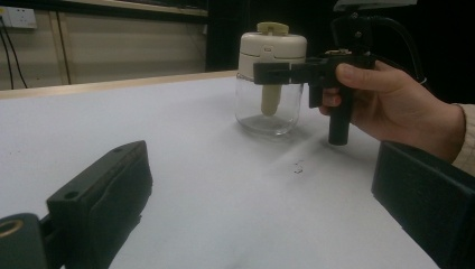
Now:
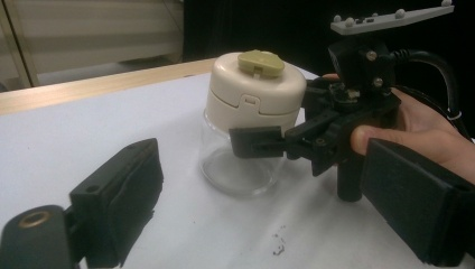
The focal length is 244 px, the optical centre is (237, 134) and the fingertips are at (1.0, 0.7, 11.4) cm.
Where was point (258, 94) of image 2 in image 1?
[272, 43]
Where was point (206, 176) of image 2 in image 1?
[241, 126]
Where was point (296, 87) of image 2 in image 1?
[299, 40]
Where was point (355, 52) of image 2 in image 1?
[346, 17]
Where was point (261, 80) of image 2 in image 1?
[273, 35]
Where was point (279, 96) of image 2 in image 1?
[287, 44]
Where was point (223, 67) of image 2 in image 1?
[250, 34]
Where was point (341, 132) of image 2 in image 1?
[328, 63]
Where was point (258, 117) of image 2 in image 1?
[274, 60]
